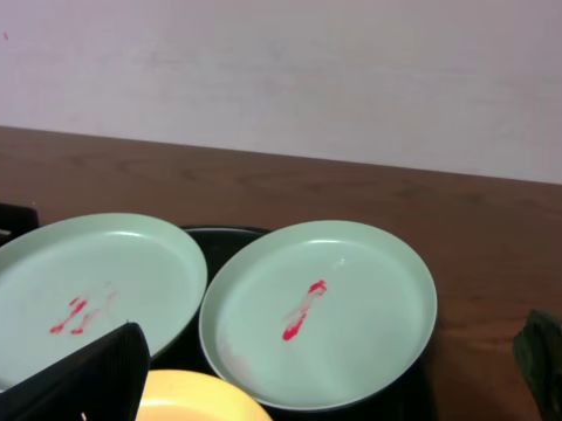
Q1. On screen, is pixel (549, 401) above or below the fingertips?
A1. below

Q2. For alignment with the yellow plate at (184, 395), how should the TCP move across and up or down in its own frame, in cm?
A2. left 8.9 cm / down 13.7 cm

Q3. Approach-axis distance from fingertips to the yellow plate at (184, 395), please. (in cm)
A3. 9.7 cm

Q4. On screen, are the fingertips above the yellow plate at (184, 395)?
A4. yes

